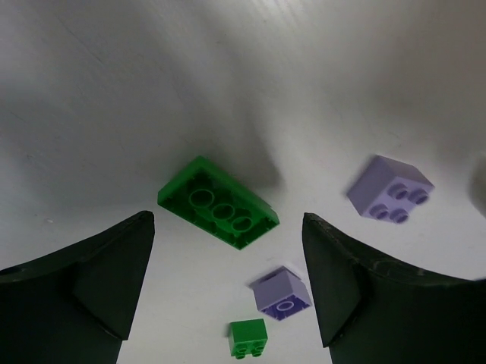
Question: Is nudging the light purple lego at (389, 190) to the right in the camera frame the way to close the gap between it and the gripper?
Answer: no

Question: Reading the picture as a north-up map, is the long green lego at (218, 212) further north than the small green lego at (248, 337)?
Answer: yes

Question: Putting the long green lego at (218, 212) and the light purple lego at (389, 190) in a lunchbox without changing their sideways order in the image, on which side does the long green lego at (218, 212) end up: right or left?
Answer: left

Question: In a depth visualization where nearer surfaces are drawn brighter, which would appear brighter, the small green lego at (248, 337) or the long green lego at (218, 212)?
Answer: the long green lego

